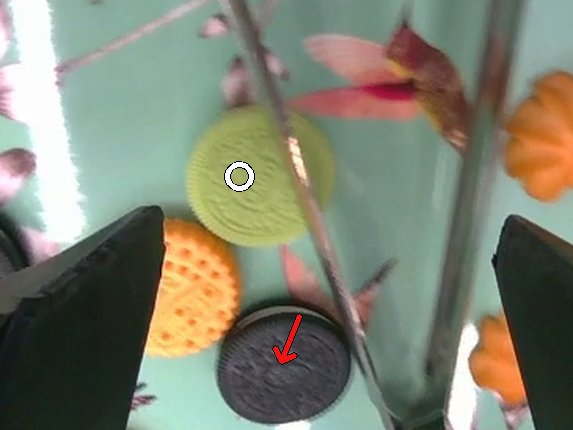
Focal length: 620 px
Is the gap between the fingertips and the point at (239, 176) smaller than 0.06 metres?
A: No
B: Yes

B: Yes

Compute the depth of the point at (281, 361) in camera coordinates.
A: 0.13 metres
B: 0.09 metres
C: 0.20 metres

C: 0.20 metres

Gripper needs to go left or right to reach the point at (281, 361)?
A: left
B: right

A: left

